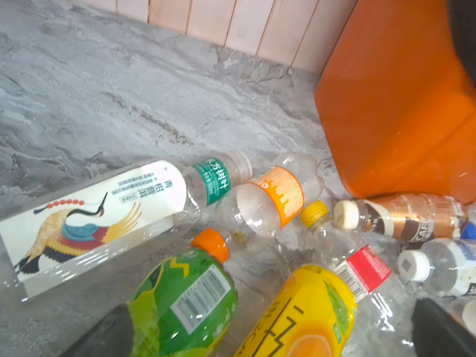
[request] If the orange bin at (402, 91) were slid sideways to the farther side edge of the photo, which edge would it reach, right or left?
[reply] Left
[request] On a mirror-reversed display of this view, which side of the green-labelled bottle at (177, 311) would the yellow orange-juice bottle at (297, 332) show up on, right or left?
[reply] Left
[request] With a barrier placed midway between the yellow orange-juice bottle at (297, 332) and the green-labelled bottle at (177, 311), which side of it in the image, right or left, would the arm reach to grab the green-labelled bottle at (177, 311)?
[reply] Left
